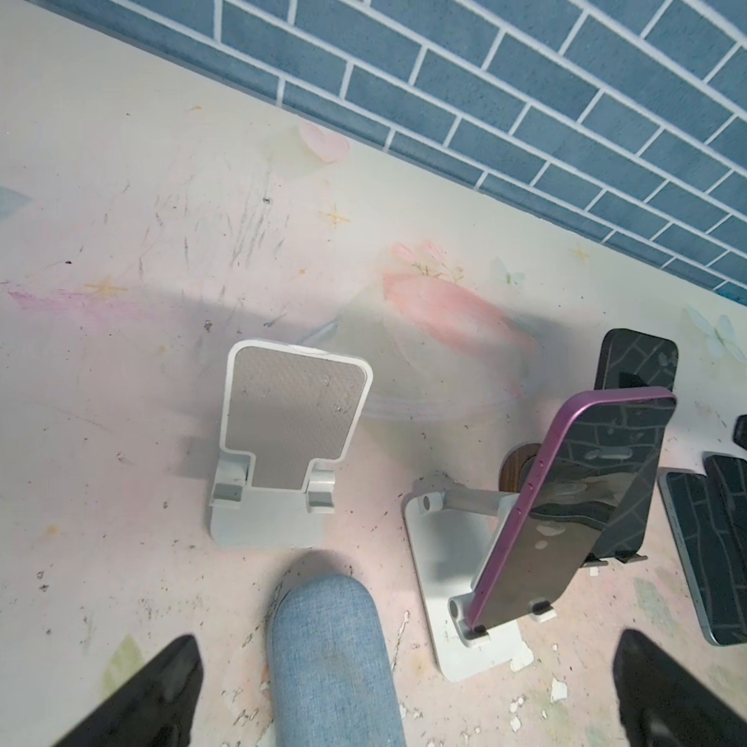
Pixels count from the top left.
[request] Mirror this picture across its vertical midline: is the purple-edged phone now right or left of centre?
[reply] left
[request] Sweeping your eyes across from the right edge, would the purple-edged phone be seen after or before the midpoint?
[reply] before
